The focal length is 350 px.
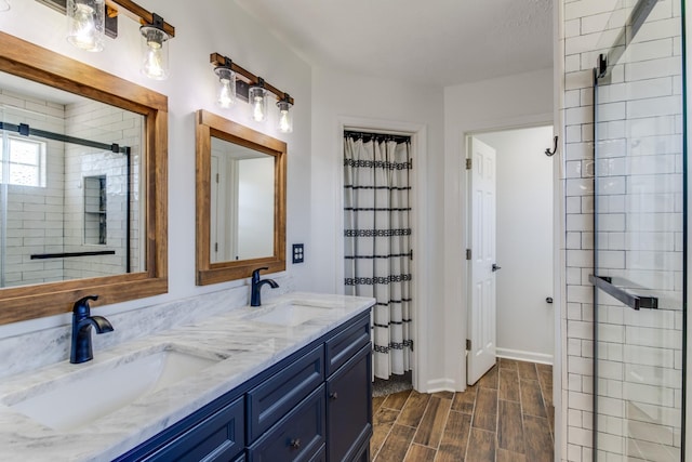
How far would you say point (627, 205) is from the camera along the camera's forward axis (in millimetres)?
1266

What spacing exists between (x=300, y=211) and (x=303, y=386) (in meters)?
1.24

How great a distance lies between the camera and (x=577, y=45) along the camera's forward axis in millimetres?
1425

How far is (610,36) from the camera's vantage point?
1.32m

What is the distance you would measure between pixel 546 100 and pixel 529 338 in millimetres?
2114

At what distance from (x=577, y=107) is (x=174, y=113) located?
1.61 m

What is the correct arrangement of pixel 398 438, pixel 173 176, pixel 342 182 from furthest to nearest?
pixel 342 182 > pixel 398 438 > pixel 173 176

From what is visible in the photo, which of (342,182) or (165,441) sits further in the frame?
(342,182)

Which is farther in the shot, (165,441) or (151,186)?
(151,186)

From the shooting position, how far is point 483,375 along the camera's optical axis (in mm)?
3006

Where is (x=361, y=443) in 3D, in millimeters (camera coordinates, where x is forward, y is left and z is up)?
(1712, -76, -1027)

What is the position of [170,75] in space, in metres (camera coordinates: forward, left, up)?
(1.37, 0.68, 0.60)

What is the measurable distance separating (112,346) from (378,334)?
1.92m

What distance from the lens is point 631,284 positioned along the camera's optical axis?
1227 millimetres

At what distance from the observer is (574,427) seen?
4.68ft

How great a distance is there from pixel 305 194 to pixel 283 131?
472 millimetres

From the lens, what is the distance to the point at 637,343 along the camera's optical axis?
1.24 m

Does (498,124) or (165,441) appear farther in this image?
(498,124)

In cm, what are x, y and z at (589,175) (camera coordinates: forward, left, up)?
(141, -97, 22)

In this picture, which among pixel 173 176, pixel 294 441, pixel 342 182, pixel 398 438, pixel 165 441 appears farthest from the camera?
pixel 342 182

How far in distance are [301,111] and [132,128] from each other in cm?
122

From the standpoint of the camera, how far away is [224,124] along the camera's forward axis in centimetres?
160

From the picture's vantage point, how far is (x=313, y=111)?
2.44 metres
